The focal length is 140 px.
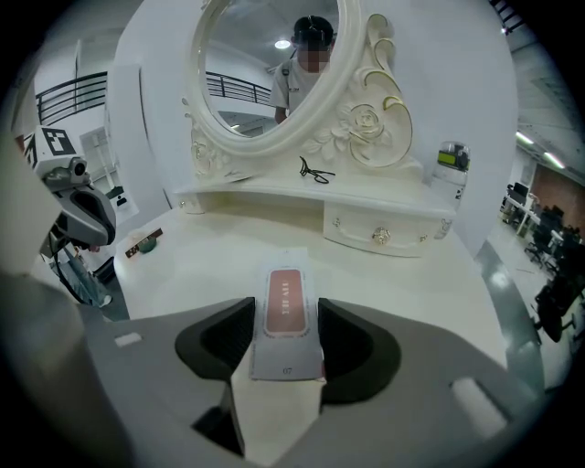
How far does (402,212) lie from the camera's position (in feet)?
0.454

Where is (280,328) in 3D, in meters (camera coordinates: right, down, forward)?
(-0.007, 0.072, 0.089)

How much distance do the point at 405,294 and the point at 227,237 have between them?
315 millimetres

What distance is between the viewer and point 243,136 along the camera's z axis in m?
0.333

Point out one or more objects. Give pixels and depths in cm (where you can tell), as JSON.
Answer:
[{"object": "ornate oval mirror", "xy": [264, 69]}, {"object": "small jar", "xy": [452, 157]}, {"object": "black eyelash curler", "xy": [314, 173], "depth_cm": 23.4}, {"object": "pink label", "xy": [283, 314], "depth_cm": 9.5}]

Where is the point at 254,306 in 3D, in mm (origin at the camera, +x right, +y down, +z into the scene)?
(-27, 59, 97)

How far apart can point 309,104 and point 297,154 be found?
106 mm

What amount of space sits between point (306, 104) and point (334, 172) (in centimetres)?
14.7

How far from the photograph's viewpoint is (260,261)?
0.680 ft

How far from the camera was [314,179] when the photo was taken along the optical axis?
0.218 meters

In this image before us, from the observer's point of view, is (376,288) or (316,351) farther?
(376,288)

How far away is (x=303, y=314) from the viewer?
9.5 centimetres

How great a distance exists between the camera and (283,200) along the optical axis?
36.4 centimetres

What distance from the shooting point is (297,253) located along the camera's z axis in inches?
5.00

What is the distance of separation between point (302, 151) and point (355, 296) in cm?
28.4

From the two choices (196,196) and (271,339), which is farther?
(196,196)

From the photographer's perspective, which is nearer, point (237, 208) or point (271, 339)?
point (271, 339)

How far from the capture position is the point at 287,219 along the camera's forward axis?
31.0cm
